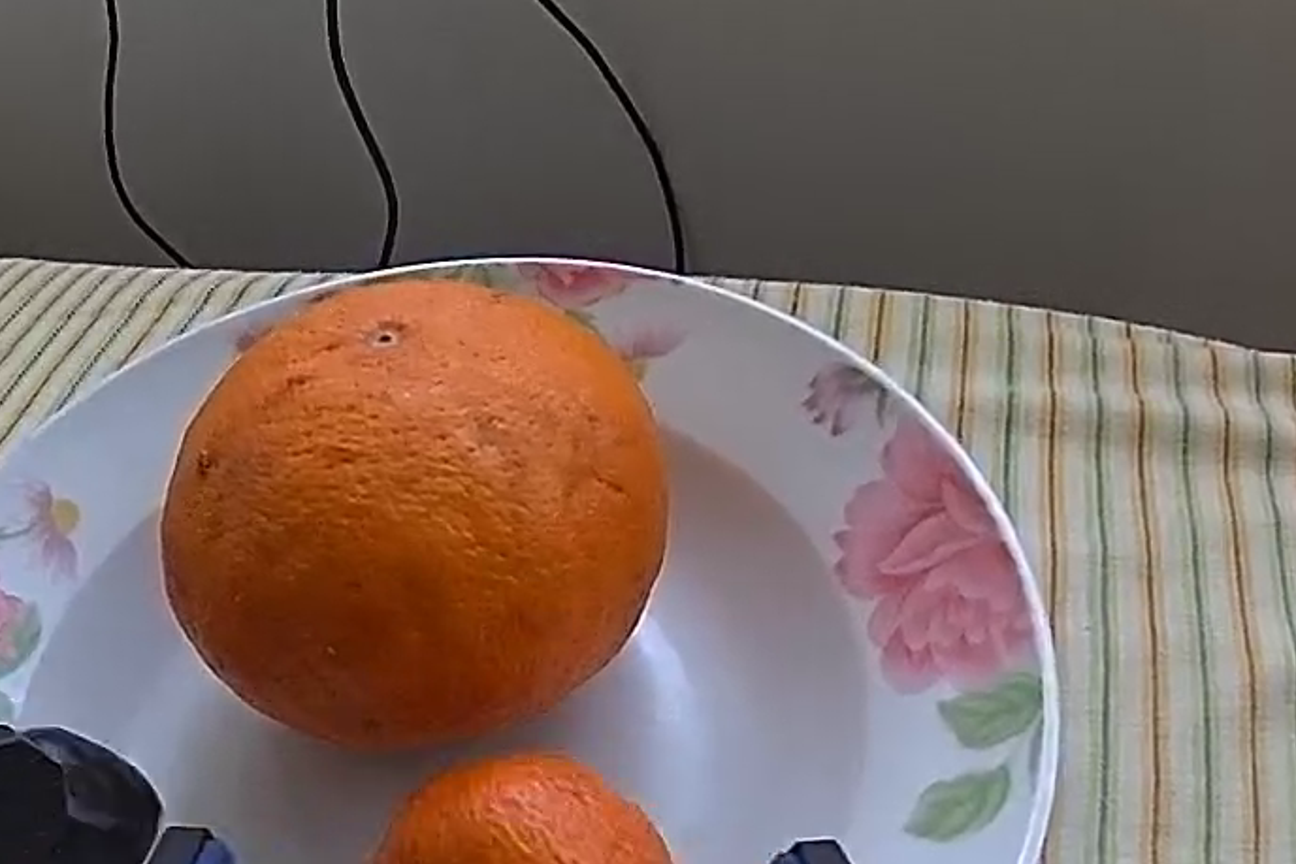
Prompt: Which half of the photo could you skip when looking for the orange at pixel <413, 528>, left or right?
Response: right

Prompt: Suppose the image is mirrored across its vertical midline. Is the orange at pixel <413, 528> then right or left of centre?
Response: right

